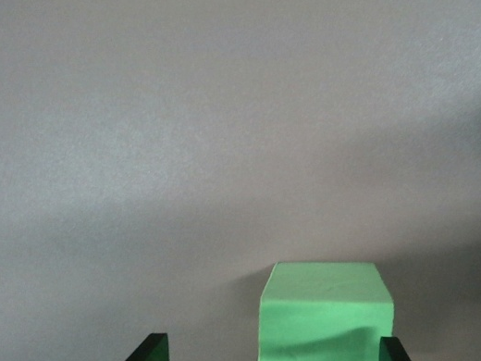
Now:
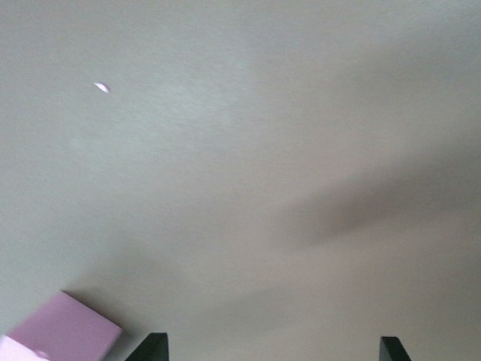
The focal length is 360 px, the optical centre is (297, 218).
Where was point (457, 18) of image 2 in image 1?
[87, 299]
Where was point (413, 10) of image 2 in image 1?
[46, 283]
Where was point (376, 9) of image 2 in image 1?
[14, 274]
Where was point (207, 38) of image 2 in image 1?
out of view
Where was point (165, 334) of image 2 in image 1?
on the gripper
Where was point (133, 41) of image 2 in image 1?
out of view
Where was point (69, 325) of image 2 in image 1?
out of view
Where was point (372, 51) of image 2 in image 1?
[9, 308]
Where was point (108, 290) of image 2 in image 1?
out of view
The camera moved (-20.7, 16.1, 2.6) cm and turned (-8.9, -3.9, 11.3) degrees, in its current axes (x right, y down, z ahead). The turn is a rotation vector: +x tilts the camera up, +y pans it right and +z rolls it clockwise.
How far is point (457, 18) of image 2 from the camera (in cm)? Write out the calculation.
In image 1: (87, 299)
Lens distortion: small
Corrected for the turn = (87, 299) rotated by (8.9, 3.9, -11.3) degrees = (137, 275)
Shift in x = 137 - 457 = -320 px
Pixels from centre = 137 - 297 = -160 px
Depth = (focal length * move right - pixels from centre * move ahead) / shift = (360 * (-20.7) - (-160) * 2.6) / (-320) = (-7452 - (-416)) / (-320) = -7036 / (-320) = 22.0 cm
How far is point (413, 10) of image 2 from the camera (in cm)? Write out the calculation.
In image 1: (46, 283)
Lens distortion: small
Corrected for the turn = (46, 283) rotated by (8.9, 3.9, -11.3) degrees = (97, 267)
Shift in x = 97 - 413 = -316 px
Pixels from centre = 97 - 297 = -200 px
Depth = (focal length * move right - pixels from centre * move ahead) / shift = (360 * (-20.7) - (-200) * 2.6) / (-316) = (-7452 - (-520)) / (-316) = -6932 / (-316) = 21.9 cm
